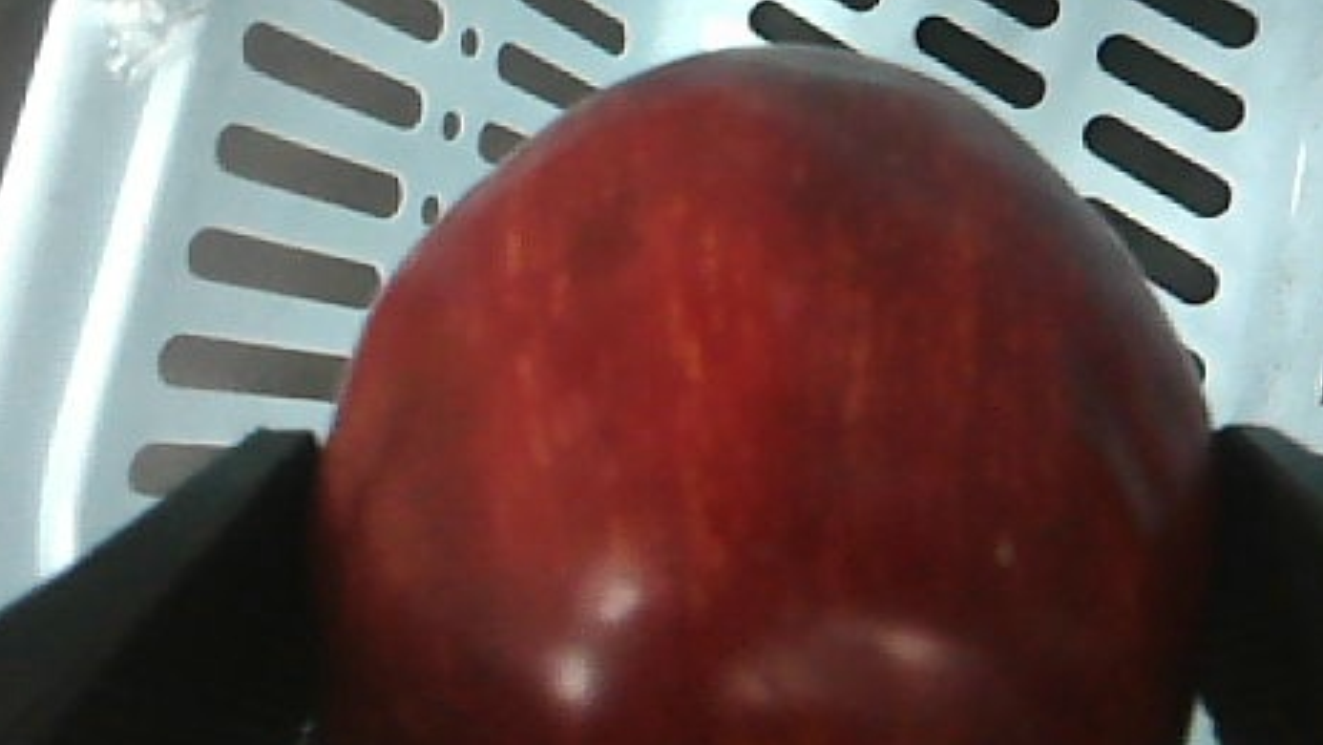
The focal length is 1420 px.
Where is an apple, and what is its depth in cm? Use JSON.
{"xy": [760, 517], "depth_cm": 8.8}
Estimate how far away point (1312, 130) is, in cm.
29.7
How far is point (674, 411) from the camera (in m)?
0.09
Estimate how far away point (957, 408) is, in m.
0.09
